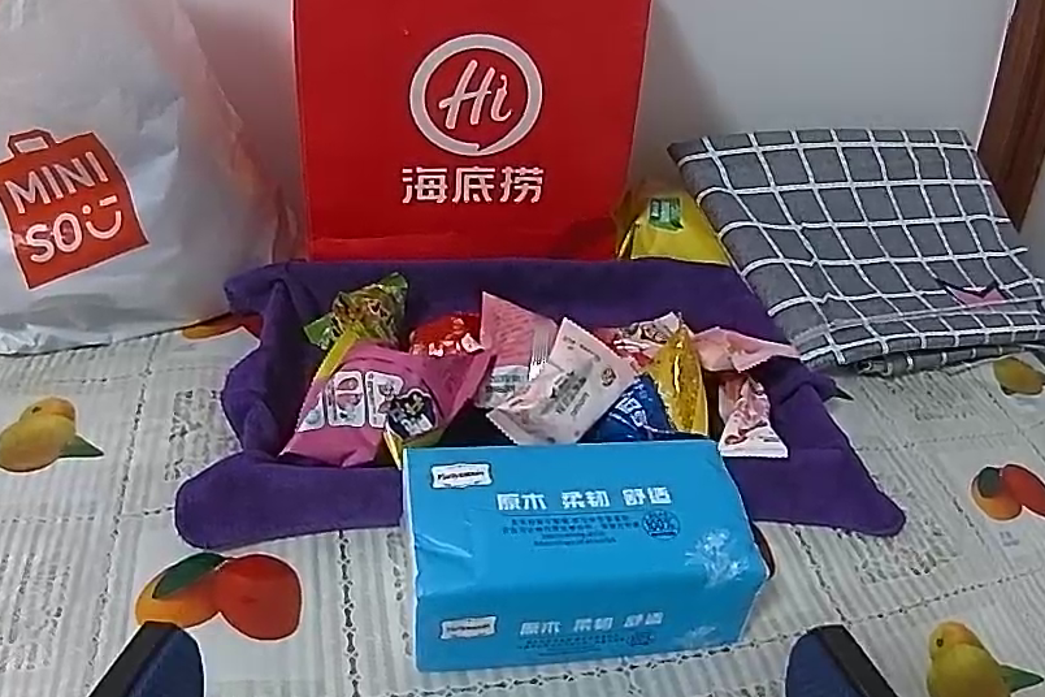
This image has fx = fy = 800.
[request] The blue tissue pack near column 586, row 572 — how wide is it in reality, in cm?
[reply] 10.2cm.
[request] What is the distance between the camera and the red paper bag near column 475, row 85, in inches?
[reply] 18.8in.
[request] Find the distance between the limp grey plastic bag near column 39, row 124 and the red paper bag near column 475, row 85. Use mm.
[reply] 271mm.
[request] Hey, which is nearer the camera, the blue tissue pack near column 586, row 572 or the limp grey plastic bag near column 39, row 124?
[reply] The blue tissue pack.
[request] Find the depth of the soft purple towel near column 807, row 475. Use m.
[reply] 0.415m.
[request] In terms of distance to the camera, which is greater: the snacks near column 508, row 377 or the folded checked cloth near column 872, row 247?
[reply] The folded checked cloth.
